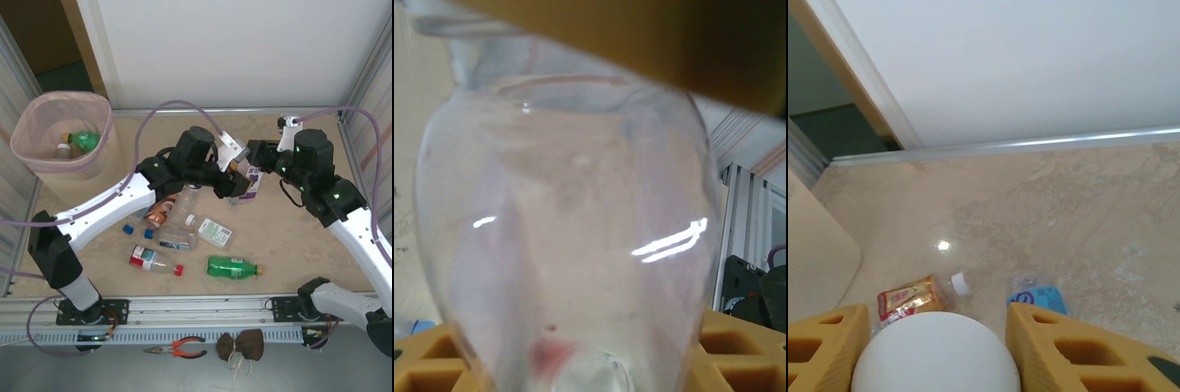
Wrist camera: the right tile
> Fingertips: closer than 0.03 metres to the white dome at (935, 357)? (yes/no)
yes
